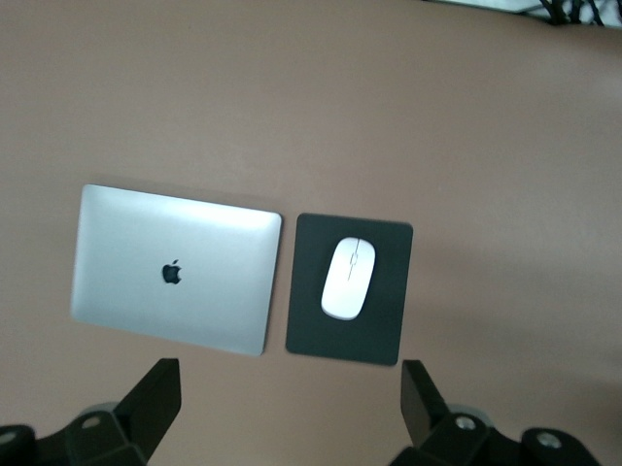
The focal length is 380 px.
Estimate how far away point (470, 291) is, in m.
0.53
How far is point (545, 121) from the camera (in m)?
0.50
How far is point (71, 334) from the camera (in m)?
0.58
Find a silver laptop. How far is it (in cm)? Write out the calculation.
Pixel: (171, 267)
Edge pixels: (75, 254), (271, 285)
Size in pixels = sqrt((271 - 75)^2 + (285 - 254)^2) = 198 px
Real size: about 30.7 cm
Distance = focal length * real size / size in pixels = 380 * 30.7 / 198 = 58.9 cm
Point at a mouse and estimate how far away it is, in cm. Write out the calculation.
Pixel: (351, 269)
Edge pixels: (337, 318), (359, 239)
Size in pixels = sqrt((359 - 337)^2 + (318 - 239)^2) = 82 px
Real size: about 11.6 cm
Distance = focal length * real size / size in pixels = 380 * 11.6 / 82 = 53.8 cm
